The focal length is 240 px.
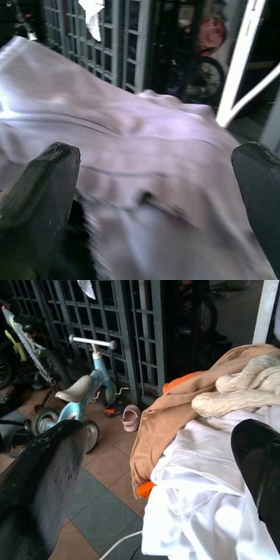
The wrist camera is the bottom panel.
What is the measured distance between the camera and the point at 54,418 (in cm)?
129.5

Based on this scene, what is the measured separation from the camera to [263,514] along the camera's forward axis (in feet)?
0.259

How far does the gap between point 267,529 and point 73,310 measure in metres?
1.620

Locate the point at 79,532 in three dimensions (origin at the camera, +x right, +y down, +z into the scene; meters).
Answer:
(-0.236, 0.436, 0.927)

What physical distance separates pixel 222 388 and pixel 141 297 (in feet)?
3.124

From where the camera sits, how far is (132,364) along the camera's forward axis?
1.278m

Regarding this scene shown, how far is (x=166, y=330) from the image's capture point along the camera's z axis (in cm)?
107.5

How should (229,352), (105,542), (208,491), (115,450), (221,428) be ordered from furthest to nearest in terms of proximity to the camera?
(115,450) > (105,542) > (229,352) > (221,428) > (208,491)

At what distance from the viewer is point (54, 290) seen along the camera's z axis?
1.460 metres

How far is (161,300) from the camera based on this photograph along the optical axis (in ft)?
3.235

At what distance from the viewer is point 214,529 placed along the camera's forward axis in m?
0.196

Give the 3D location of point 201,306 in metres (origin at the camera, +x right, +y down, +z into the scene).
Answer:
(0.309, -0.571, 1.170)

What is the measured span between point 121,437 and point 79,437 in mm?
1185

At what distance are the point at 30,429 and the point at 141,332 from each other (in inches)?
31.13

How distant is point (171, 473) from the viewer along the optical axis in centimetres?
26.8

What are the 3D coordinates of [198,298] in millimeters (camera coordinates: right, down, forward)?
(282, -590, 1134)

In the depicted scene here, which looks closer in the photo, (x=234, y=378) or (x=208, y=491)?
(x=208, y=491)

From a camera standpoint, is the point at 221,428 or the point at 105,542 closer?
the point at 221,428

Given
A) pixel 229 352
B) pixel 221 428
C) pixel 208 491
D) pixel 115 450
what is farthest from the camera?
pixel 115 450

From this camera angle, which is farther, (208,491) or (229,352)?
(229,352)

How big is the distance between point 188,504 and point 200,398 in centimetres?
12.9

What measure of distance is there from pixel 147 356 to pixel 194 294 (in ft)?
1.214

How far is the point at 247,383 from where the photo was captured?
0.255 meters
